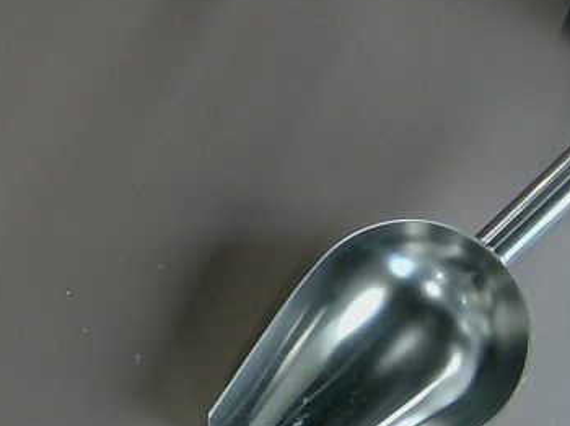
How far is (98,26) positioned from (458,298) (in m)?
0.208

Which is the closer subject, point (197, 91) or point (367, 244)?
point (367, 244)

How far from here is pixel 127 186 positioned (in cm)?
34.8

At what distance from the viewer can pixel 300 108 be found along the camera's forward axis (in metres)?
0.364

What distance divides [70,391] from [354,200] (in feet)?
0.518

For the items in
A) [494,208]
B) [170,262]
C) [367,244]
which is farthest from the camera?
[494,208]

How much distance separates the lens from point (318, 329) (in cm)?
32.7

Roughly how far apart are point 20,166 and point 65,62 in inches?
2.14

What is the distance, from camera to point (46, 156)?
0.345 metres

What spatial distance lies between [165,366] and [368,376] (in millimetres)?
91

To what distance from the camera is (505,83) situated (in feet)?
1.244

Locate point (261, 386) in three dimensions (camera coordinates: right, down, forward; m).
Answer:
(-0.010, 0.075, 0.326)

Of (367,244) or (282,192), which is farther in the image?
(282,192)

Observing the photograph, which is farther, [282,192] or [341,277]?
[282,192]

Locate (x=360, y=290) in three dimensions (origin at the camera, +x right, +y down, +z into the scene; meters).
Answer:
(0.033, 0.034, 0.331)

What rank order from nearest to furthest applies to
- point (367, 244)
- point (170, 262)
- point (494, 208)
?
point (367, 244), point (170, 262), point (494, 208)

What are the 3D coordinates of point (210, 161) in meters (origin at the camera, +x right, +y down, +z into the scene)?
(-0.035, -0.024, 0.355)

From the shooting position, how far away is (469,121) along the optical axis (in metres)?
0.374

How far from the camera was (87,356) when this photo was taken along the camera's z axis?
13.17 inches

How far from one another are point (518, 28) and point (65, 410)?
0.284 meters

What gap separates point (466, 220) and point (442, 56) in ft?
0.267

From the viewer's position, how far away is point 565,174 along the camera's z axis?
32.0 cm

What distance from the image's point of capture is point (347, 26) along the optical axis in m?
0.373
